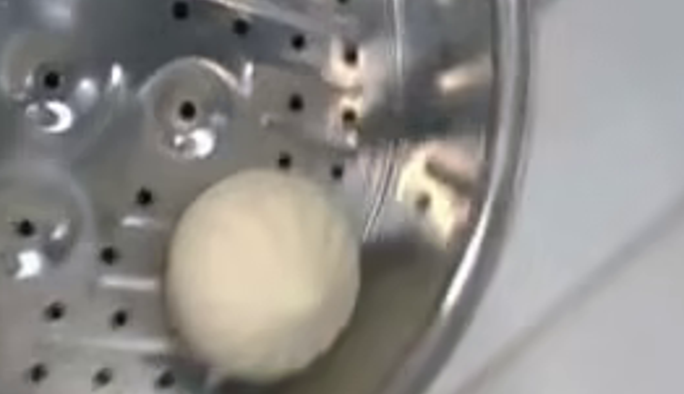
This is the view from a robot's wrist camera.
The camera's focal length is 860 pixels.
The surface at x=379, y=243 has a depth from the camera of 340 millimetres.
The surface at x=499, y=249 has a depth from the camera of 314 millimetres.
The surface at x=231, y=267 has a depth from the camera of 304 millimetres.
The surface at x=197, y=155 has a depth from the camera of 318 millimetres.
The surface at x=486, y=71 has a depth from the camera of 312 millimetres.
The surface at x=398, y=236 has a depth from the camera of 336 millimetres.
